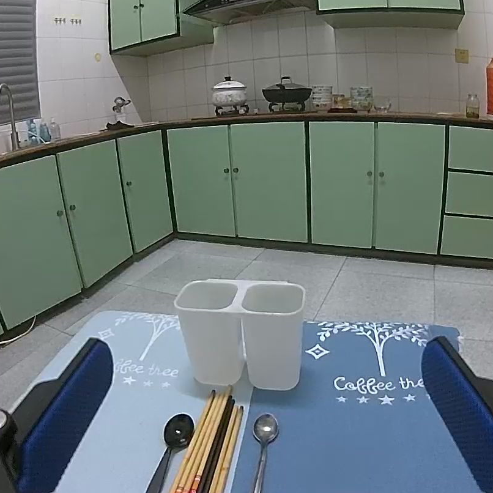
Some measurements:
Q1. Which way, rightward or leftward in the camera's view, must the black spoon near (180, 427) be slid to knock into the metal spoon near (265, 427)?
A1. Rightward

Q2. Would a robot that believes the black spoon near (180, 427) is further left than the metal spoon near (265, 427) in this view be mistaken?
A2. No

